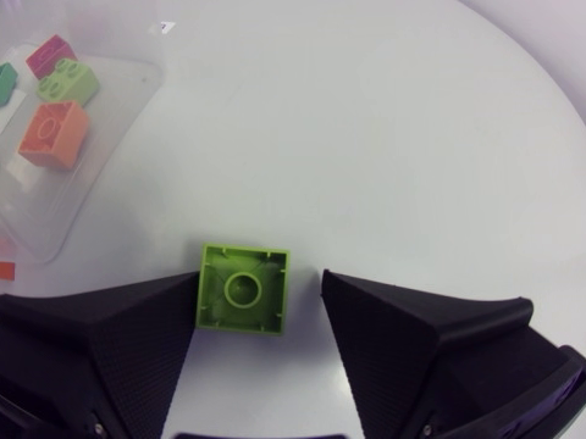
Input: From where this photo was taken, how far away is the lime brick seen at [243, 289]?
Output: 10.3cm
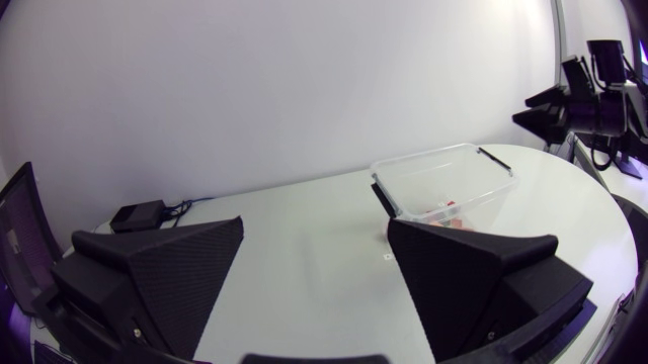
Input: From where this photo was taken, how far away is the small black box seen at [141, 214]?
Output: 61.7cm
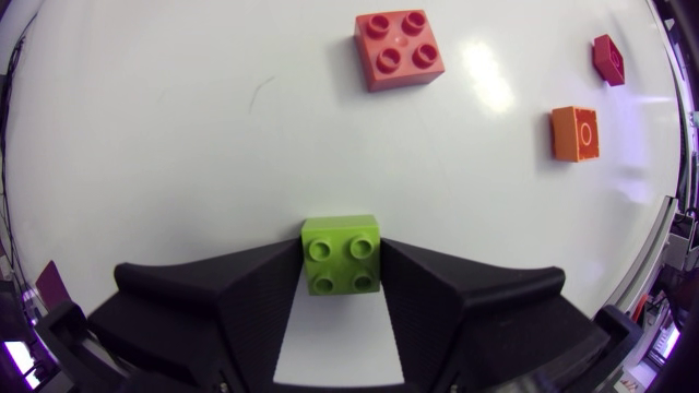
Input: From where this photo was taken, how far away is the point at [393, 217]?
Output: 11.5cm
